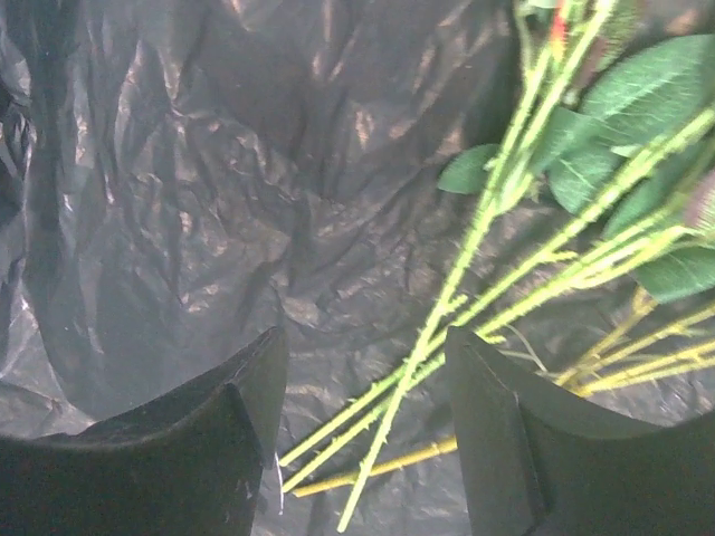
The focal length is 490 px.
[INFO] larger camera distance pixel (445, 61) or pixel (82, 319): pixel (82, 319)
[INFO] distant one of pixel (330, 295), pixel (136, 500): pixel (330, 295)
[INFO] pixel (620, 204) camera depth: 198mm
